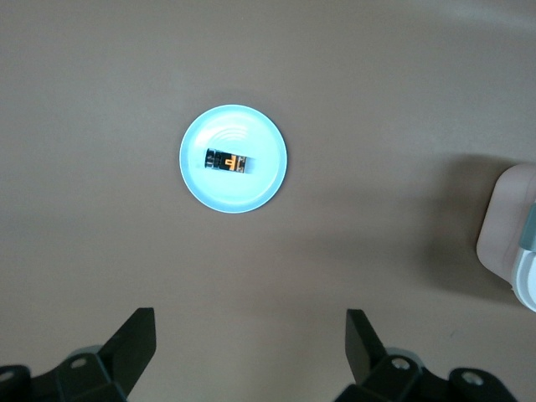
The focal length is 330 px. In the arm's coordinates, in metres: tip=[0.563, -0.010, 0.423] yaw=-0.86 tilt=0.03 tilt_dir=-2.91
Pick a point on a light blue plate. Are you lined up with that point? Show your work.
Light blue plate: at (233, 129)
Going straight down, the gripper lands at: (268, 212)
Offset right in the image ≈ -0.059 m
Offset up in the image ≈ 0.148 m
Image right, in the arm's axes = (cos(yaw), sin(yaw)) = (cos(-0.86), sin(-0.86)) = (0.652, -0.758)
Image up, in the arm's axes = (-sin(yaw), cos(yaw)) = (0.758, 0.652)
Move = offset right × image right + offset up × image up = -0.059 × (0.652, -0.758) + 0.148 × (0.758, 0.652) = (0.074, 0.141) m
Goal = tip + move = (0.563, -0.010) + (0.074, 0.141) = (0.637, 0.131) m
Length of the move = √(0.074² + 0.141²) = 0.159 m
Lined up (within 0.02 m)? 0.159 ≥ 0.02, so no
